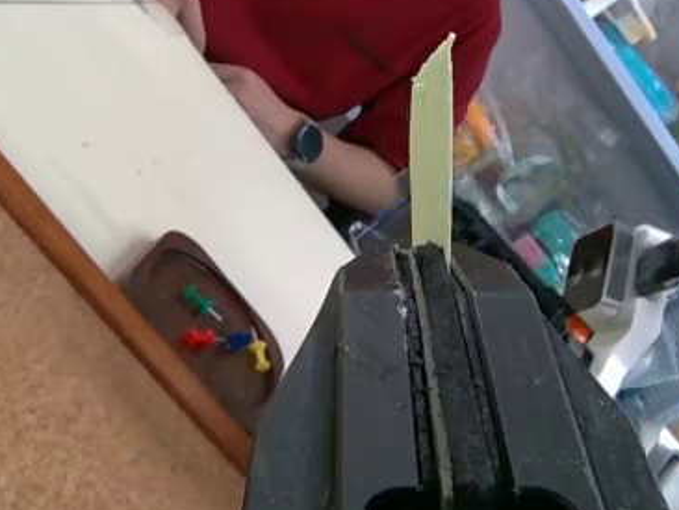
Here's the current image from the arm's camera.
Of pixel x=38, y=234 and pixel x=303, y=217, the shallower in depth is pixel x=38, y=234.
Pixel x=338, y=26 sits 30.4 in from the camera.
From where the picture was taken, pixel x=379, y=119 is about 34.5 in away.
